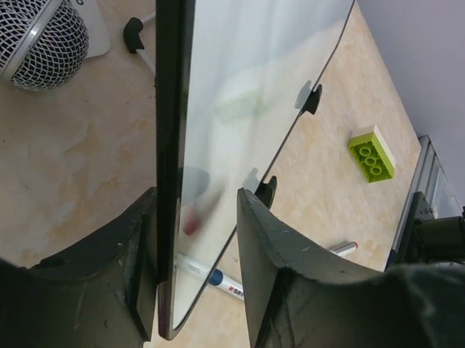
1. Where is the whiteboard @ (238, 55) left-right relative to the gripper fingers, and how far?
Right by 1.2 cm.
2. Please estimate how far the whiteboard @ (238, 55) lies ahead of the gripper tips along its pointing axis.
1.2 cm.
